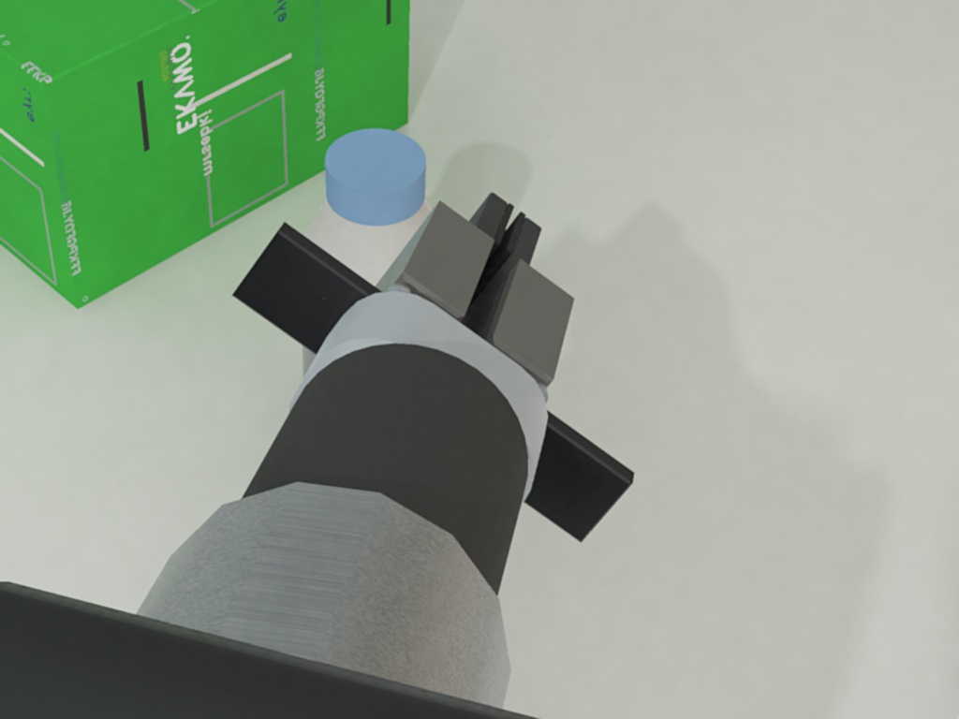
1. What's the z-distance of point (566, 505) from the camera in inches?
Approximately 15.2 in.
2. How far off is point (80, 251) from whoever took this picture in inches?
Approximately 26.0 in.
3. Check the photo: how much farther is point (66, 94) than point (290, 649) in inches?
Approximately 14.9 in.
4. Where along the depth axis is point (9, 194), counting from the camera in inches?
Approximately 26.4 in.
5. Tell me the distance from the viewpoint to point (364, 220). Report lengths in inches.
Approximately 22.0 in.
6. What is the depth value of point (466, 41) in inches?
Approximately 31.6 in.
